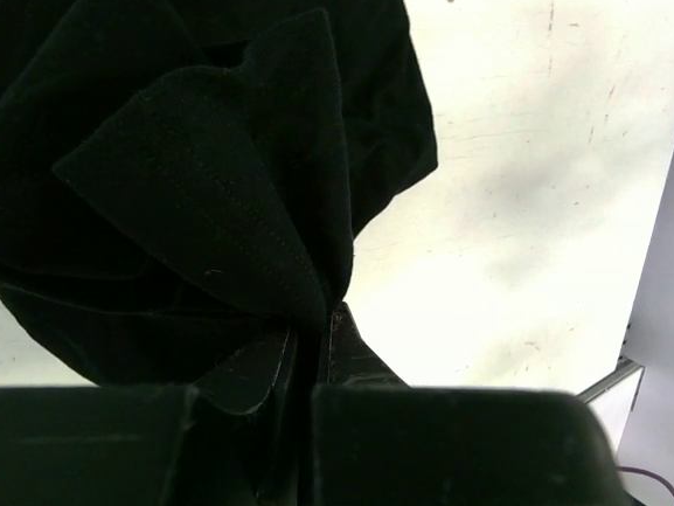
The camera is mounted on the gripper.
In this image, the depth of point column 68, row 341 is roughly 0.191 metres.
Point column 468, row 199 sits 0.381 metres from the camera.
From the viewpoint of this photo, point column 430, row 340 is 0.415 metres away.
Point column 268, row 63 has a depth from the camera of 0.148 metres.
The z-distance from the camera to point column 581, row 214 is 0.486 metres.
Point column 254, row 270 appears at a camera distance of 0.125 metres.
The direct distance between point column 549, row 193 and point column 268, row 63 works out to 0.371 metres.
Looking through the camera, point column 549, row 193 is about 0.442 metres away.
